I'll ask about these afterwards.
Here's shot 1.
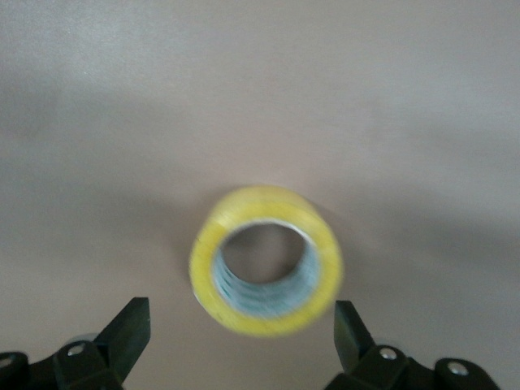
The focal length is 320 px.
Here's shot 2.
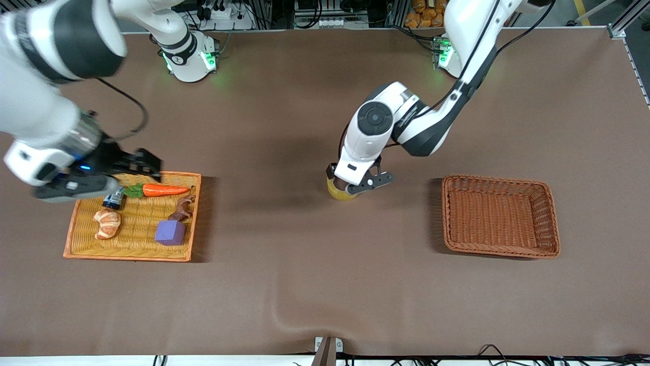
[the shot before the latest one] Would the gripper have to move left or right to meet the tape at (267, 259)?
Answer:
Right, as far as I can tell.
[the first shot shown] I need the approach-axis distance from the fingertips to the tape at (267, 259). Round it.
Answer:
4 in along the approach axis.
